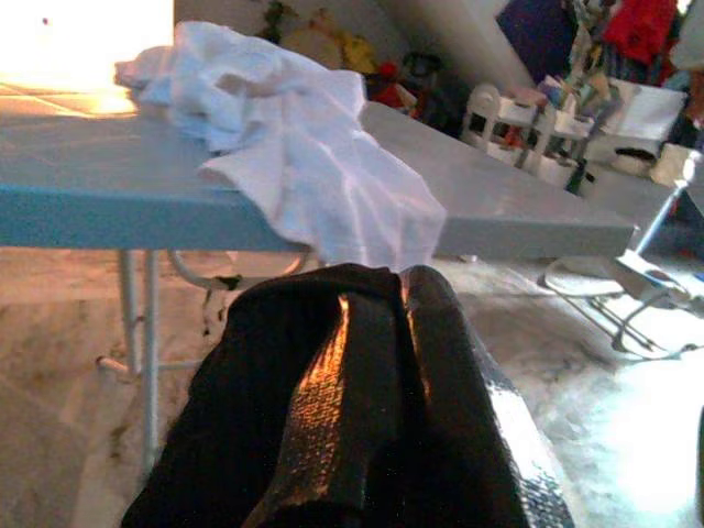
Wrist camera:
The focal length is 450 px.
Q1. does point (327, 257) sit closer to the lens than point (309, 382) does
A. Yes
B. No
A1. B. No

Q2. How far away from the viewer does point (307, 204) sit?
A. 189 millimeters
B. 789 millimeters
C. 490 millimeters
D. 305 millimeters
A2. D. 305 millimeters

Q3. Find the distance between point (330, 168) and the camera.
A. 302 millimeters
B. 438 millimeters
A3. A. 302 millimeters

Q4. Estimate the real-world distance between point (217, 80) and point (307, 204).
A. 160 millimeters
B. 105 millimeters
A4. A. 160 millimeters

Q5. How far do you reckon point (314, 212) is from point (279, 121)?
A. 47 millimeters
B. 84 millimeters
C. 26 millimeters
D. 151 millimeters
A5. B. 84 millimeters

Q6. Depth estimate for point (217, 80), please.
A. 91 millimeters
B. 185 millimeters
C. 378 millimeters
D. 44 millimeters
A6. C. 378 millimeters

Q7. If I'm looking through this camera, how far away is point (279, 121)?
A. 526 millimeters
B. 819 millimeters
C. 338 millimeters
D. 217 millimeters
A7. C. 338 millimeters

Q8. Depth to point (314, 212), please.
A. 307 millimeters
B. 175 millimeters
A8. A. 307 millimeters

